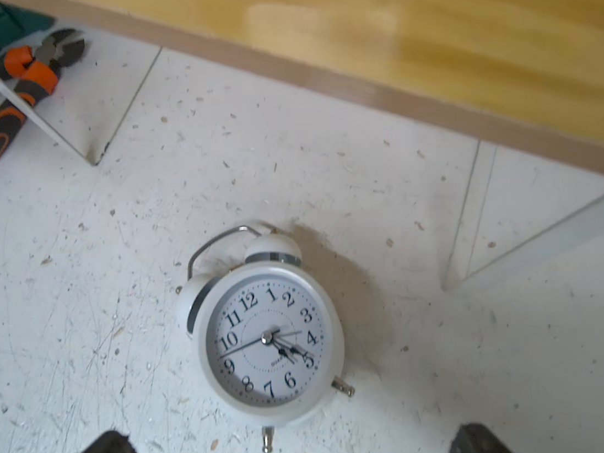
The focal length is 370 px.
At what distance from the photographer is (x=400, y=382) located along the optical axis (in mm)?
232

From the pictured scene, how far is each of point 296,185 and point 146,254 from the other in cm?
11.9

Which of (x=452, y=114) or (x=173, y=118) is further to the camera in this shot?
(x=173, y=118)

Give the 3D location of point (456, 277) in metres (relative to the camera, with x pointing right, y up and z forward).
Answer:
(0.104, -0.032, 0.255)

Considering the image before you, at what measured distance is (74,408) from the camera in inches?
8.89

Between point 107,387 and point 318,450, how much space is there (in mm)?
140

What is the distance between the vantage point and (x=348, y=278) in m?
0.254

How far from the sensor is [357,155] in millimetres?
288

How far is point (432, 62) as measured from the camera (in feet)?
0.365

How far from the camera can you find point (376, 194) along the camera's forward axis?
0.276 m

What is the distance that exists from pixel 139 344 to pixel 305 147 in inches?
7.01

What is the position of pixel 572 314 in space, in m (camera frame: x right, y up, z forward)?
(0.175, -0.054, 0.246)

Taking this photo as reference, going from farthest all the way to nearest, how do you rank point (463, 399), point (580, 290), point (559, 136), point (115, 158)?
point (115, 158) > point (580, 290) > point (463, 399) > point (559, 136)

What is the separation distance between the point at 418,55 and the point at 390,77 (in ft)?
0.038

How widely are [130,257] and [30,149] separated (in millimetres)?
127

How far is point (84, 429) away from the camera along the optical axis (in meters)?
0.222

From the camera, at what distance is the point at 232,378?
0.195m

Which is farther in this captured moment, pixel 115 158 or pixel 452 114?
pixel 115 158

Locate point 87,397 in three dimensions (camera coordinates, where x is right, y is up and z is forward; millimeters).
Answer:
(-138, -103, 228)

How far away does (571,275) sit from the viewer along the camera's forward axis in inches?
10.07

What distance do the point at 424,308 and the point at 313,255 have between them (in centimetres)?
8.0

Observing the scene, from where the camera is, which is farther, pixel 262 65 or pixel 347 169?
pixel 347 169

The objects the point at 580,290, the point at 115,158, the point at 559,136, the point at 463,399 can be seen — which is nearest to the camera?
the point at 559,136
